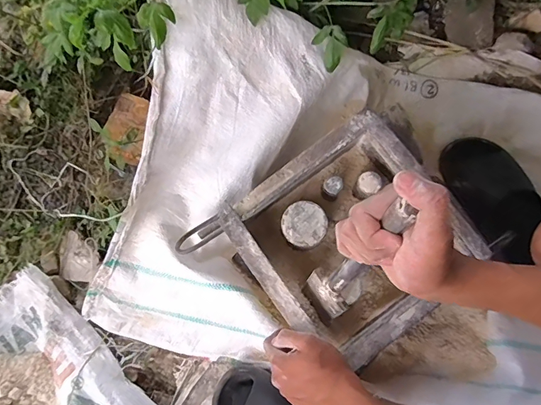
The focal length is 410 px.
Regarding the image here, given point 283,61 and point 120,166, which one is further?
point 120,166

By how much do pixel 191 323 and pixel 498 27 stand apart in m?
0.688

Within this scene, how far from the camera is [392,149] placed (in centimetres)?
52.0

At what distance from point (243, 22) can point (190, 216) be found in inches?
11.09

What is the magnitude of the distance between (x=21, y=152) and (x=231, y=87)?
0.380 metres

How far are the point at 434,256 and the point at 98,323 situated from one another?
525 millimetres

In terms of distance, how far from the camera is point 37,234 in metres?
0.656

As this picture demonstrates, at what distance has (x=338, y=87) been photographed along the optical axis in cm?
64.7

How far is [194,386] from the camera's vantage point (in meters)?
0.585

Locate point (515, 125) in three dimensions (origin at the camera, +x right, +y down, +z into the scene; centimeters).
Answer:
(38.8, -12.2, 65.1)

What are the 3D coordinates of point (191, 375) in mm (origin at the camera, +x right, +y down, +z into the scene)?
(-115, 251, 590)

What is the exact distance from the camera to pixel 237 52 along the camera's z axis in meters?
0.553

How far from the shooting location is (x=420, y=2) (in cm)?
70.2

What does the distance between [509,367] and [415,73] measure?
46.8 centimetres

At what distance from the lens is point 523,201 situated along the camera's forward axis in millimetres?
578

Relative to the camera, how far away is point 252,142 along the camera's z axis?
23.22 inches

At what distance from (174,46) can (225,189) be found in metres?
0.204

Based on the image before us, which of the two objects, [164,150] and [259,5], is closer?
[259,5]

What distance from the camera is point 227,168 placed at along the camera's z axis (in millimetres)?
596

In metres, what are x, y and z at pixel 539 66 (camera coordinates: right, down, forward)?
(0.439, -0.223, 0.668)

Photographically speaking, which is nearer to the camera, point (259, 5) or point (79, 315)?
point (259, 5)
